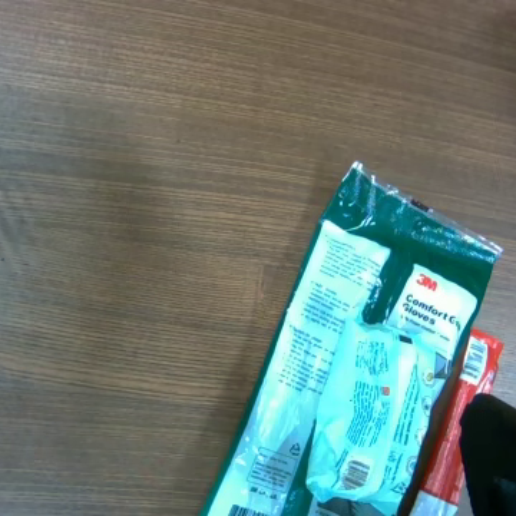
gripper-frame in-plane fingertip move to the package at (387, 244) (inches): 4.7 to the right; 2.4 down
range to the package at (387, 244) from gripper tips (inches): 10.4
